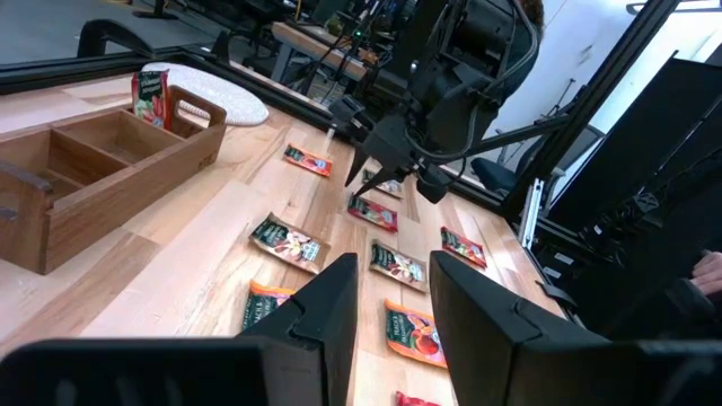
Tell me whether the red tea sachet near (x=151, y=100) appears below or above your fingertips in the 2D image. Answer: above
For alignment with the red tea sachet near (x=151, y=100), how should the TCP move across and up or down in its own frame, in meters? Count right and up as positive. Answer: [-0.234, 0.031]
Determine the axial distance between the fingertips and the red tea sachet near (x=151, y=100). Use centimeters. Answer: 29.9
